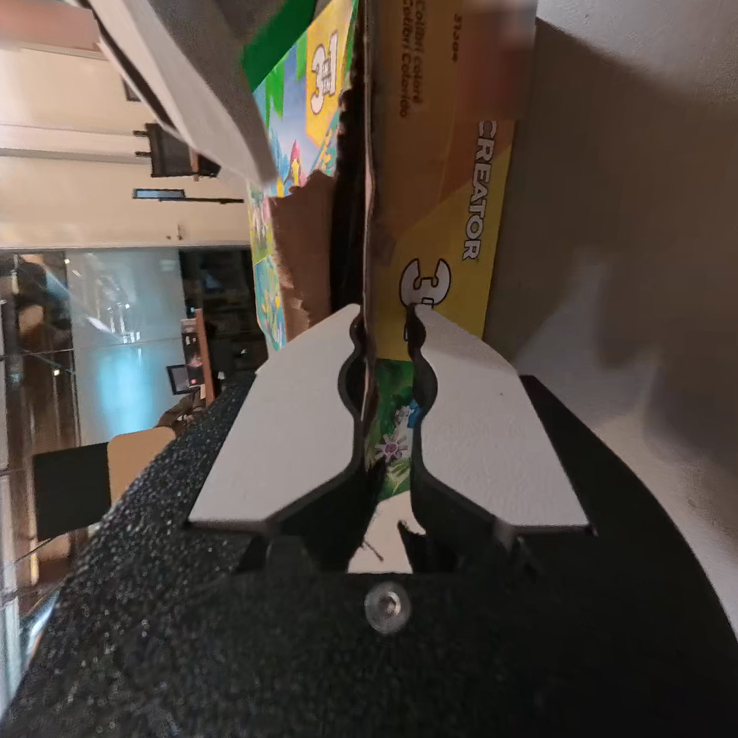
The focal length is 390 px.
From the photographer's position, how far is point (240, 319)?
4165mm

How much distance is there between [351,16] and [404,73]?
0.081ft

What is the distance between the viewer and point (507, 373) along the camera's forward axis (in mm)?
95

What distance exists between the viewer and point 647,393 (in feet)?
0.353

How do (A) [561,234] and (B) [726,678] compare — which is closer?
(B) [726,678]

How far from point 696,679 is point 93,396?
4280 millimetres

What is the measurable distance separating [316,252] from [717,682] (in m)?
0.138

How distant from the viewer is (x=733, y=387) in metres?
0.088

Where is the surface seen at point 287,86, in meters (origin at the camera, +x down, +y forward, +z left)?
(-0.133, 0.173, 0.038)

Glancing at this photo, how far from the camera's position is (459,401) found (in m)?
0.087

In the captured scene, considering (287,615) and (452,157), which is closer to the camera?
(287,615)

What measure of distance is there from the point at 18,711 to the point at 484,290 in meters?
0.154

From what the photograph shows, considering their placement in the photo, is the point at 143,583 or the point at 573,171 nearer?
the point at 143,583

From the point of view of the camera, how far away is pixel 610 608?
2.14 inches

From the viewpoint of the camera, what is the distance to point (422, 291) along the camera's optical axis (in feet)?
0.464

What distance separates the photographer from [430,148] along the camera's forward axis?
0.394 feet

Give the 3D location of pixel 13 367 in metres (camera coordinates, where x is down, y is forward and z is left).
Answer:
(-0.040, 3.397, 2.978)

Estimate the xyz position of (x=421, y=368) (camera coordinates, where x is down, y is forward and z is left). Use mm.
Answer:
(-1, 100, -14)

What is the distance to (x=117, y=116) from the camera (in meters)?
3.852

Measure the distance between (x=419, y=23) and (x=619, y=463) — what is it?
0.416ft

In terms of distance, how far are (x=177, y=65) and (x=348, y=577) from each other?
10.0 cm
